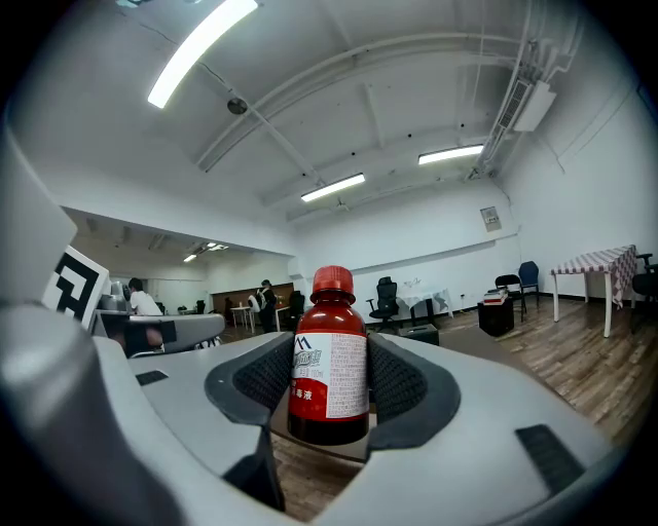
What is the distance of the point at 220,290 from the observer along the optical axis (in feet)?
20.828

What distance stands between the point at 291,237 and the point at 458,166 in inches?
192.94

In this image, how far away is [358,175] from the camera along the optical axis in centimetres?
252.0

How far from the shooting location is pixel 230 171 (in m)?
2.623

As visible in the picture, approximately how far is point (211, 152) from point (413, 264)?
4808 mm

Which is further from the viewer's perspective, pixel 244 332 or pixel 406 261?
pixel 244 332

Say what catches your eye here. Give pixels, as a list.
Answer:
- small bottle [327, 360]

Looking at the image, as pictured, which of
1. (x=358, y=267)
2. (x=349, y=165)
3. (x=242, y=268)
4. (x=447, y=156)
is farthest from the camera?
(x=242, y=268)

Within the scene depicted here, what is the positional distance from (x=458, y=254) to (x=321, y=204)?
3.711m

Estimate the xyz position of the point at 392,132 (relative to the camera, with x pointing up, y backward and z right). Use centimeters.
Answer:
(226.2, -223.9, 109.8)

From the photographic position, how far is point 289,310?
4.459 m

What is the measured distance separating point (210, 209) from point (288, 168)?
67.41 inches

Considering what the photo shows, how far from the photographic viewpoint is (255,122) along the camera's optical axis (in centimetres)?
172.5

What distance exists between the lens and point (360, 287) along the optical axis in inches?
157.75

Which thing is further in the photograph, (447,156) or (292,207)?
(292,207)

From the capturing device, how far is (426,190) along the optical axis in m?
3.467

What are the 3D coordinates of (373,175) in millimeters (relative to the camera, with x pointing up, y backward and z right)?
(1930, -3316, 995)

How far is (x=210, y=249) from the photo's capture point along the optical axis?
4721 mm
